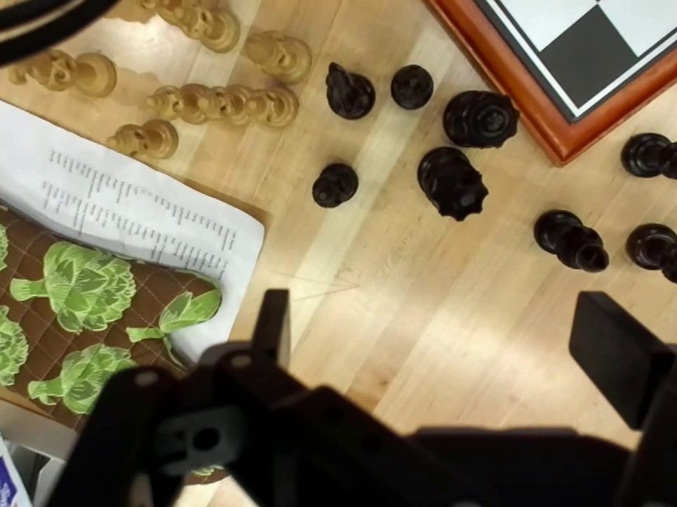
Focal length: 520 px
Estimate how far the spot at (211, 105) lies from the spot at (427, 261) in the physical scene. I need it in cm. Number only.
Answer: 18.1
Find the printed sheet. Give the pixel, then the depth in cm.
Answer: (169, 215), 39.0 cm
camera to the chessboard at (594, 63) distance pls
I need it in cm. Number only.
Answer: 31.0
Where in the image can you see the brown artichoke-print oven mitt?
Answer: (34, 295)
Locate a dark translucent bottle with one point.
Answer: Dark translucent bottle not found.
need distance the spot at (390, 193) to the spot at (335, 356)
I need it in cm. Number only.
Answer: 13.4
